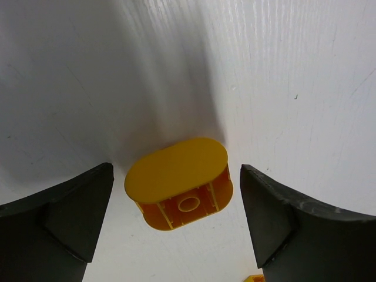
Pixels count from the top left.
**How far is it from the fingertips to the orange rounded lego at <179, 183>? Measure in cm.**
2.2 cm in a straight line.

